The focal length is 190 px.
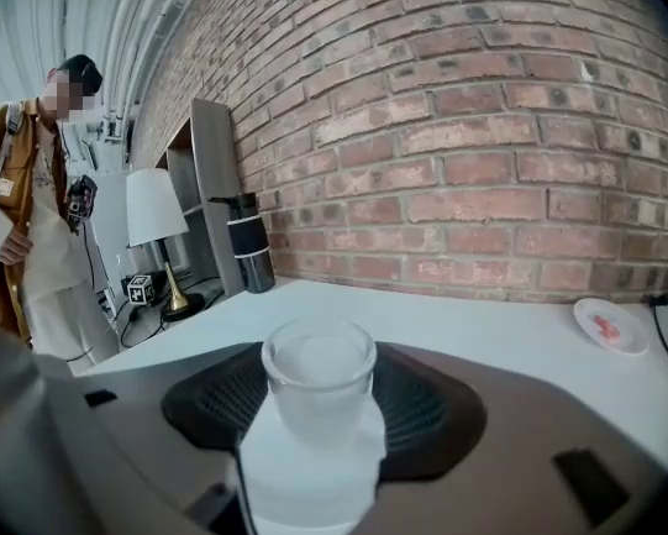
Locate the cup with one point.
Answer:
(317, 371)

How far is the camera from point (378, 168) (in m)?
0.315

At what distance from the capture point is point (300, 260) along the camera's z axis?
49.3cm

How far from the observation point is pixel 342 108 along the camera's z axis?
0.297 metres

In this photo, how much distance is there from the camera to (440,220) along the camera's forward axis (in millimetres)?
297

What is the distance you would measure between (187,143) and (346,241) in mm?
682

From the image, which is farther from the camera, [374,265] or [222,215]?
[222,215]

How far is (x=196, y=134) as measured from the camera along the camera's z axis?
0.360 metres

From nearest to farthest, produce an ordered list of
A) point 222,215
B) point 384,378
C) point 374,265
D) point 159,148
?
point 384,378 → point 374,265 → point 222,215 → point 159,148

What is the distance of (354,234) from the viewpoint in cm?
38.9

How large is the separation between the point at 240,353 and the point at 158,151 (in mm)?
1699

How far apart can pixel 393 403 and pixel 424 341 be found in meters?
0.197

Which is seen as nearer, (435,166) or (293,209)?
(435,166)

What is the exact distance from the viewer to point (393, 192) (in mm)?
319

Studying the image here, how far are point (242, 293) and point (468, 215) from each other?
526mm

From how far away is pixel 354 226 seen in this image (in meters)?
0.382

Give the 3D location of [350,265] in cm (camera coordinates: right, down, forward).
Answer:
(3.6, -0.5, 42.1)

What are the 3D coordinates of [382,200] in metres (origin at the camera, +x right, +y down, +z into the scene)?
(0.092, -0.124, 0.335)
